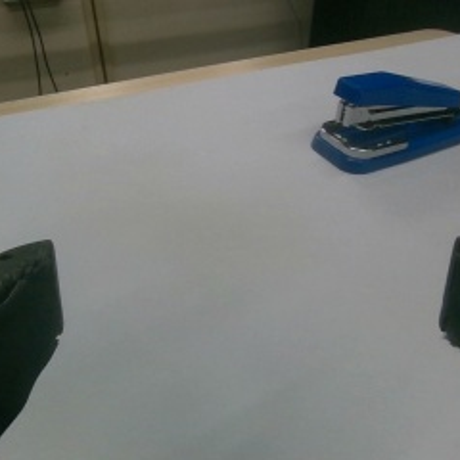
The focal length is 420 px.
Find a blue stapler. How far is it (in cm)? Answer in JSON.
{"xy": [401, 117], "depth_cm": 30.8}
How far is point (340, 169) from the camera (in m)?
0.30
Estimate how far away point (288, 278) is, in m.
0.22
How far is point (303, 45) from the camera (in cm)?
178.3
